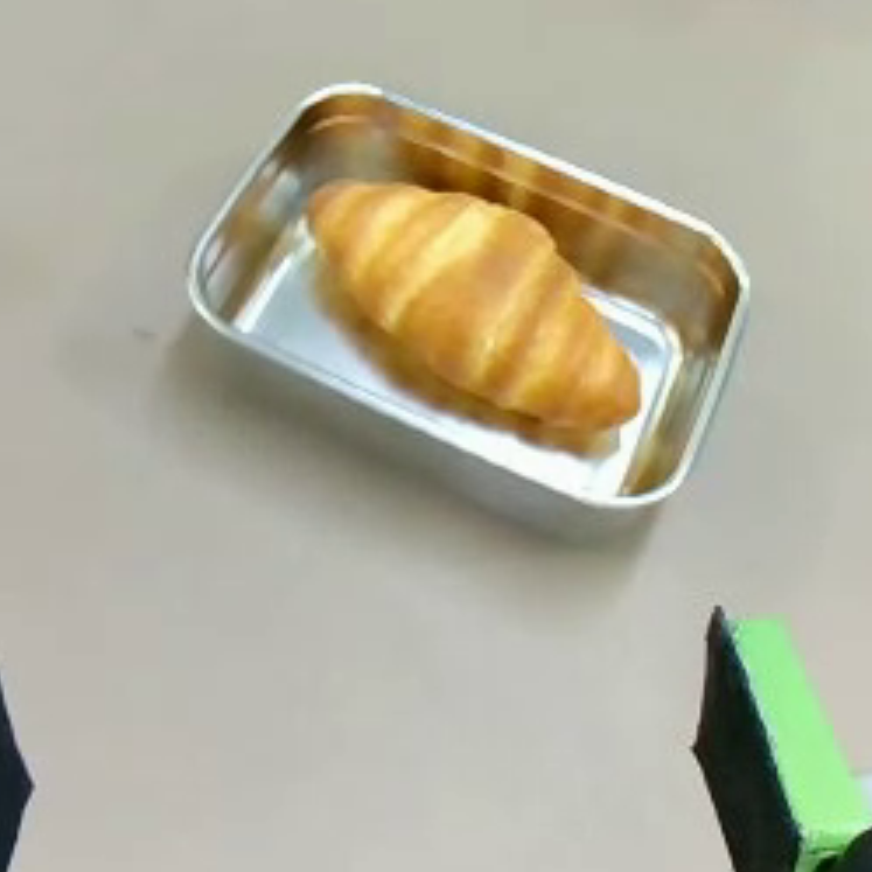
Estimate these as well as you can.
Looking at the picture, what's the actual width of the croissant at pixel [450, 274]? Reply in plain English.
Answer: I'd estimate 2.6 inches.
What's the as-the-crow-flies distance from the croissant at pixel [450, 274] to the container at pixel [660, 274]? Reply in plain English.
Answer: Estimated: 3.4 inches.
What's the distance from my viewpoint to the container at pixel [660, 274]? Reply in plain English.
Answer: 18.9 inches from the camera.
real length of the croissant at pixel [450, 274]? Reply in plain English.
Answer: Around 5.6 inches long.
